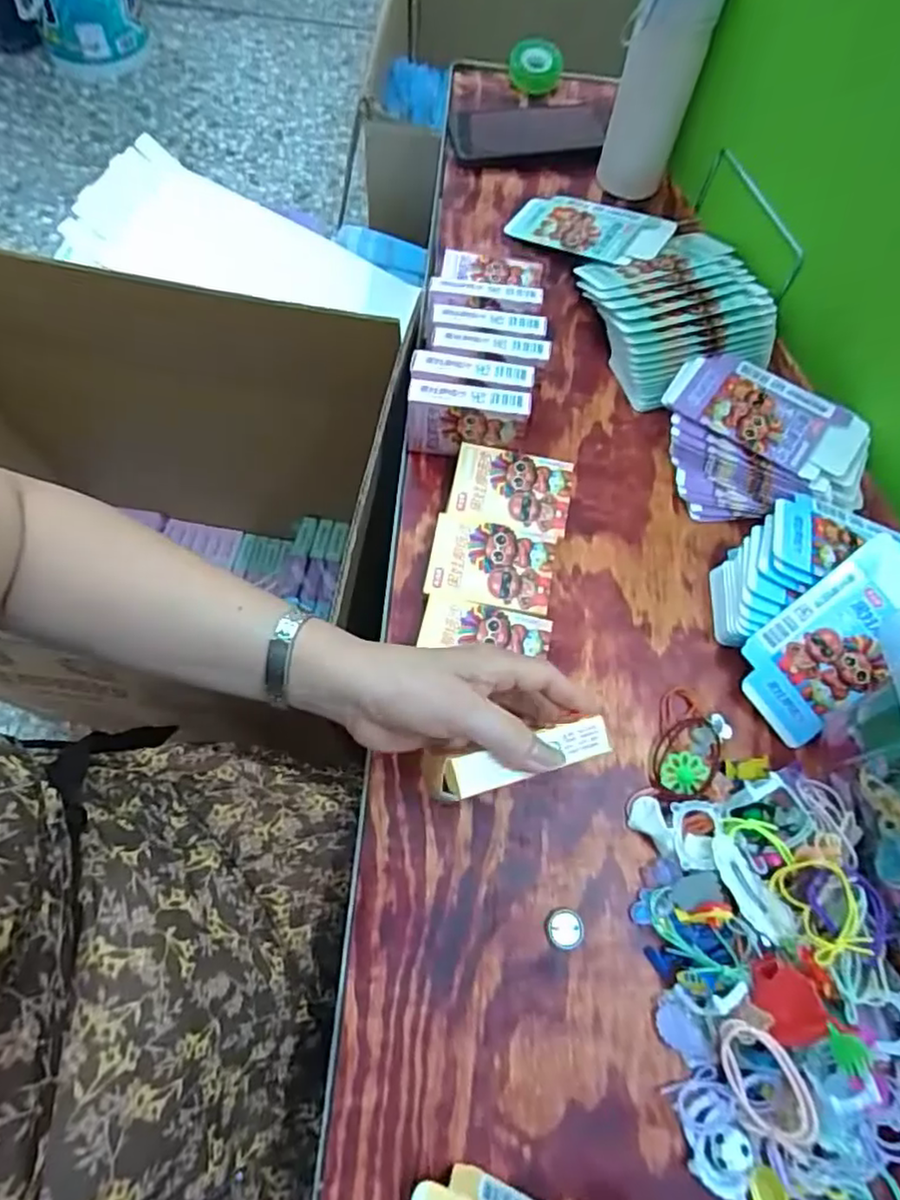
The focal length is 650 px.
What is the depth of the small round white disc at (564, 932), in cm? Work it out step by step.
Edges: (564, 908), (564, 951)
Actual size ≈ 2.8 cm
Size in pixels = 951 - 908 = 43 px
Depth = focal length × actual size / size in pixels = 650 × 2.8 / 43 = 42.3 cm
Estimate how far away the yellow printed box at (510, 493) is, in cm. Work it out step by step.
Edges: (453, 479), (570, 503)
Actual size ≈ 9.6 cm
Size in pixels = √((570 - 453)² + (503 - 479)²) = 119 px
Depth = focal length × actual size / size in pixels = 650 × 9.6 / 119 = 52.4 cm
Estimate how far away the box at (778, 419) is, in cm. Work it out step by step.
Edges: (679, 371), (863, 460)
Actual size ≈ 16.9 cm
Size in pixels = √((863 - 679)² + (460 - 371)²) = 204 px
Depth = focal length × actual size / size in pixels = 650 × 16.9 / 204 = 53.8 cm
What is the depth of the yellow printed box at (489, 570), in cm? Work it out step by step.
Edges: (430, 553), (552, 577)
Actual size ≈ 9.5 cm
Size in pixels = √((552 - 430)² + (577 - 553)²) = 124 px
Depth = focal length × actual size / size in pixels = 650 × 9.5 / 124 = 49.8 cm
